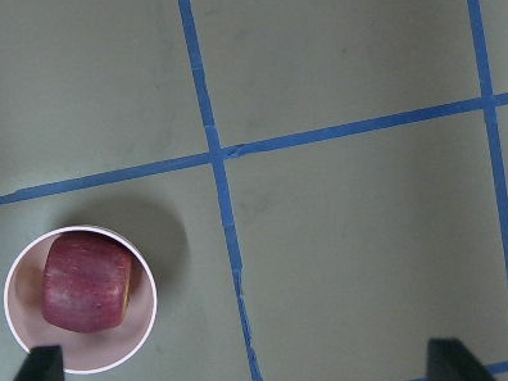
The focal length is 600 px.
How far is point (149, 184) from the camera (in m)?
0.514
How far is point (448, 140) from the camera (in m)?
0.509
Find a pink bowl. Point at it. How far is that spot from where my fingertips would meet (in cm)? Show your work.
Where the fingertips would meet: pixel (241, 356), depth ≈ 16.0 cm
Pink bowl: pixel (96, 352), depth ≈ 48.8 cm
Forward = object depth − fingertip depth = 48.8 − 16.0 = 32.8 cm
Right of the fingertips ≈ -9.4 cm
Down from the fingertips ≈ 11.5 cm
Distance = √(forward² + right² + down²) = √(32.8² + (-9.4)² + 11.5²) = 36.0 cm
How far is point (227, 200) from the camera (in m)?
0.514
